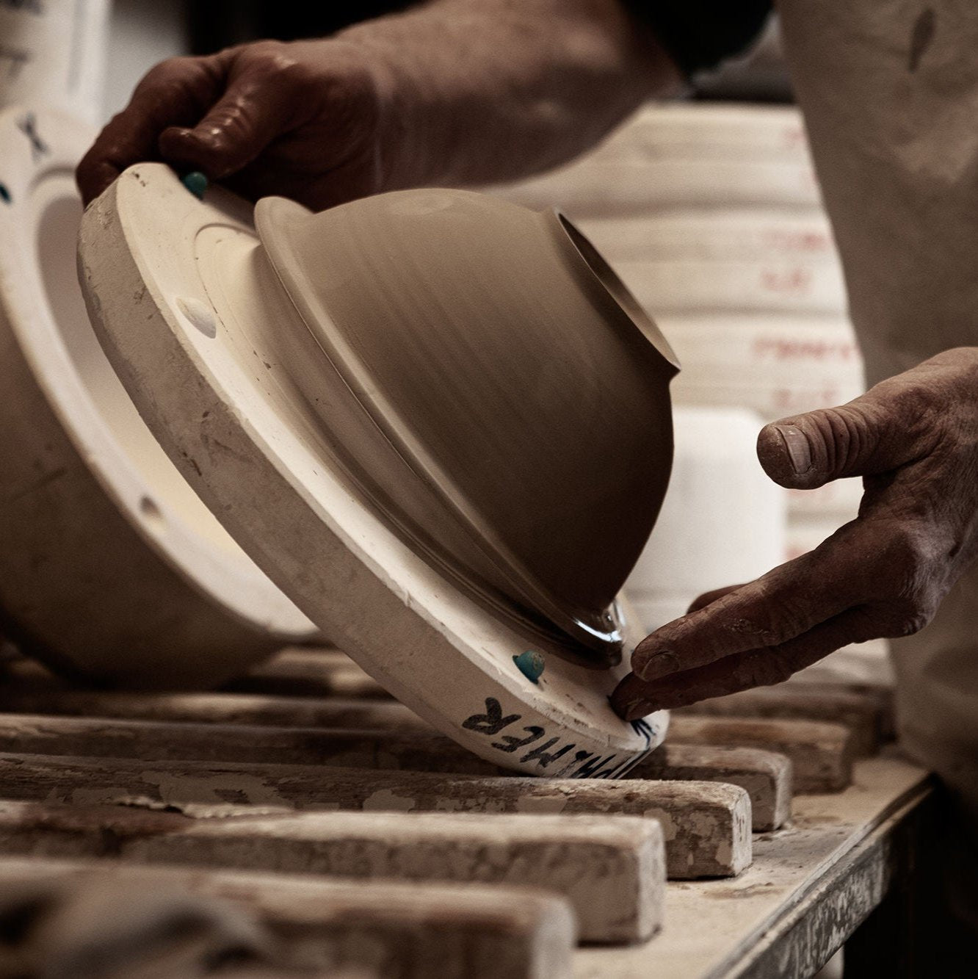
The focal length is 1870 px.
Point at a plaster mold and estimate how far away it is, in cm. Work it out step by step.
Location: (408, 438)
Opposite edges: (149, 164), (663, 731)
Size in pixels = √((663 - 149)² + (731 - 164)²) = 765 px
Physical size ≈ 27.0 cm
Depth = focal length · physical size / size in pixels = 1870 · 27.0 / 765 = 66.0 cm
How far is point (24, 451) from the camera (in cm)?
76.1
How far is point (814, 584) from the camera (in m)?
0.649
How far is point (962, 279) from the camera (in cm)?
81.3
